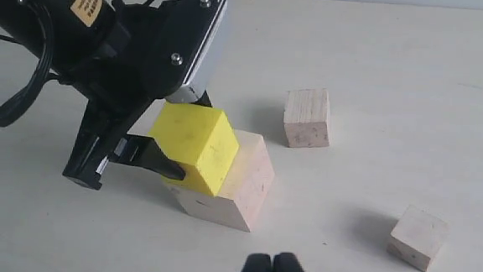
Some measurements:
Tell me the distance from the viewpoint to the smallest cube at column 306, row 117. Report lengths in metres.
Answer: 0.466 metres.
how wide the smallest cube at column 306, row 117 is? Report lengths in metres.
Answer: 0.050 metres.
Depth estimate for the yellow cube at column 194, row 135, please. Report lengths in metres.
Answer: 0.364 metres.
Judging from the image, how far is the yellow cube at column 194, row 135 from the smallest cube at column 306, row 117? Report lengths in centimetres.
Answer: 15.1 centimetres.
